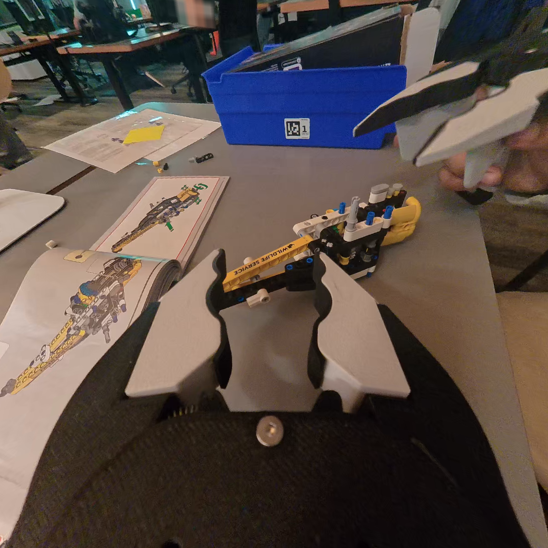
sensor-to-grey table @ 296,177 distance (inches):
13.2
viewer distance to the blue bin @ 296,97 (inches):
13.1
true distance the long yellow tail beam @ 266,261 to the open instruction booklet @ 166,219 (inches):
7.8
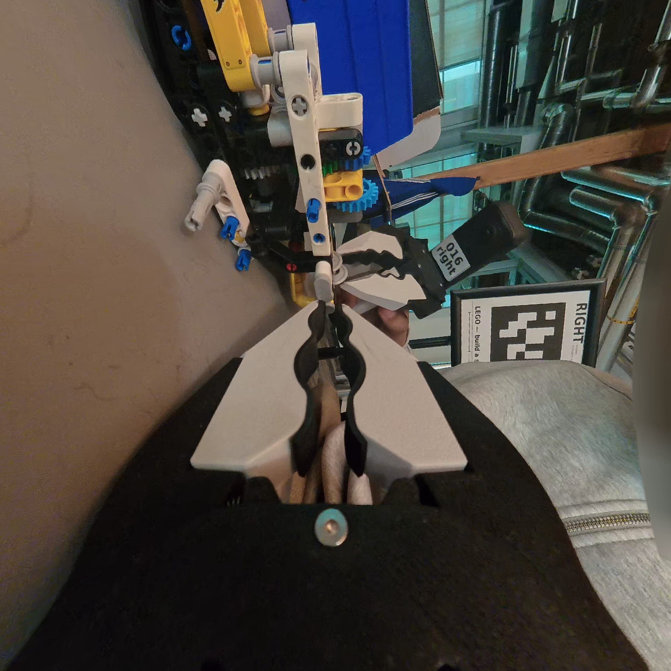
sensor-to-model @ 309,145 distance (inches):
3.7
viewer distance to the spot at 205,204 (inches):
3.5
true distance the spot at 127,206 to the spot at 510,87 (inches):
244.4
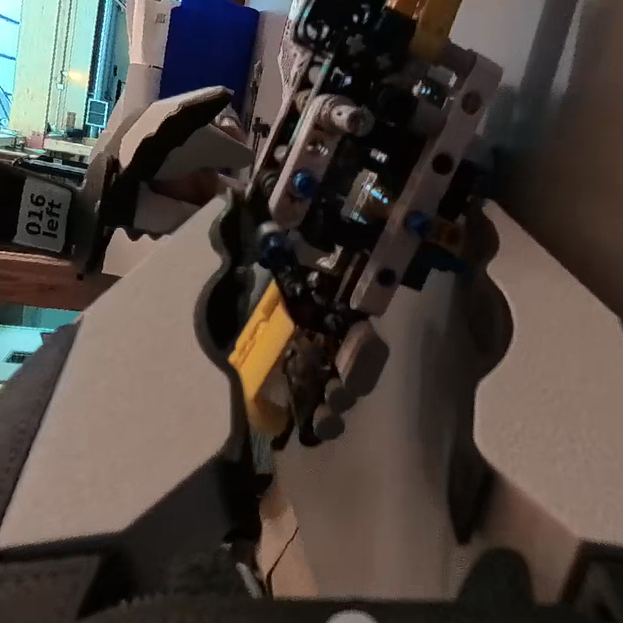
sensor-to-model @ 375,194 distance (inches):
5.1
viewer distance to the spot at 62,224 (inches):
14.0
true distance the model @ 375,194 to the spot at 412,457 (inches):
3.8
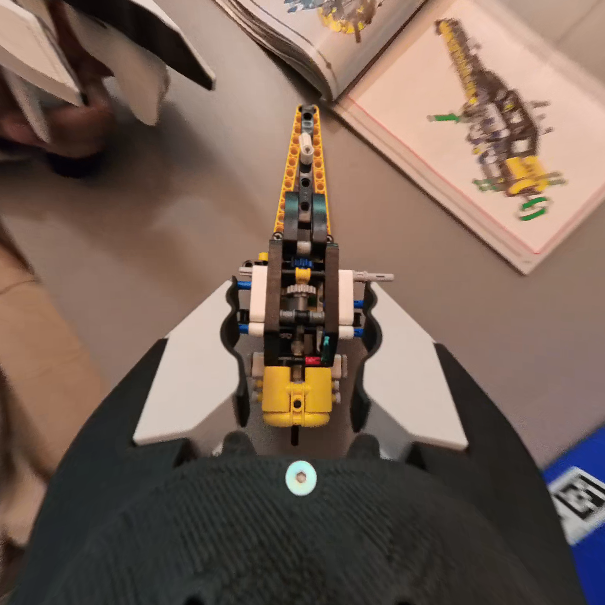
sensor-to-spot at 111,169 distance (inches):
8.2
viewer distance to the lego model @ 301,314 (inches):
5.4
true distance the spot at 389,311 to the lego model @ 301,314 (inches):
1.9
